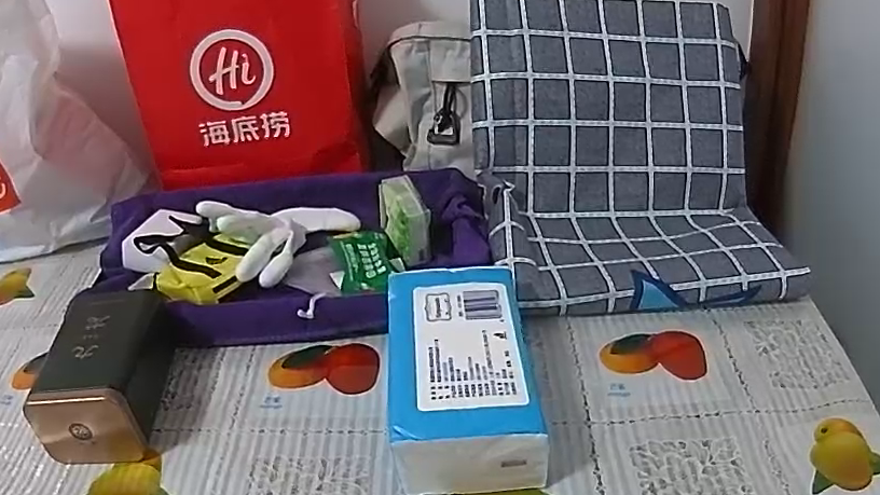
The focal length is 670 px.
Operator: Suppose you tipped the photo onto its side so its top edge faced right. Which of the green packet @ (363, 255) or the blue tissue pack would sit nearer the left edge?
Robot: the blue tissue pack
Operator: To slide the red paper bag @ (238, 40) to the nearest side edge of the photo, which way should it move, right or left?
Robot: left
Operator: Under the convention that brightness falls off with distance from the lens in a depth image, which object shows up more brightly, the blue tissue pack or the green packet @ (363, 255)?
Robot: the blue tissue pack
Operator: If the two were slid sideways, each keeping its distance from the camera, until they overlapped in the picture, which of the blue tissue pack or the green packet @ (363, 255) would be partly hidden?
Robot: the green packet
